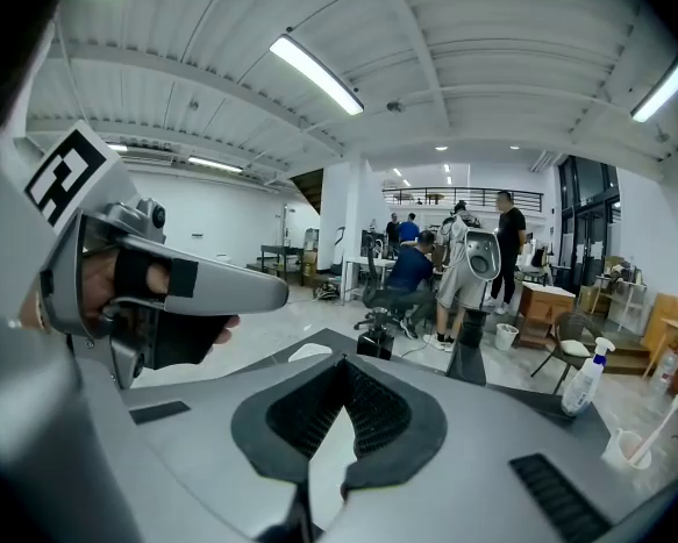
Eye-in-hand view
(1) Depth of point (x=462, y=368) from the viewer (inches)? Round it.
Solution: 9 inches or so.
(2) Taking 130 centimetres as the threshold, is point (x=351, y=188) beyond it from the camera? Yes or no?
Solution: yes
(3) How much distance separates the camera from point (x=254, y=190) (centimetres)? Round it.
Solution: Around 486 centimetres.
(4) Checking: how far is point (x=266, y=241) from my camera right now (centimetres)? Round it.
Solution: It's 555 centimetres away.
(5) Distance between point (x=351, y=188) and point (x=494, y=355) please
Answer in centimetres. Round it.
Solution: Just about 313 centimetres.
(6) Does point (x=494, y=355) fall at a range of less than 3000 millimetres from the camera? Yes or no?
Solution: yes
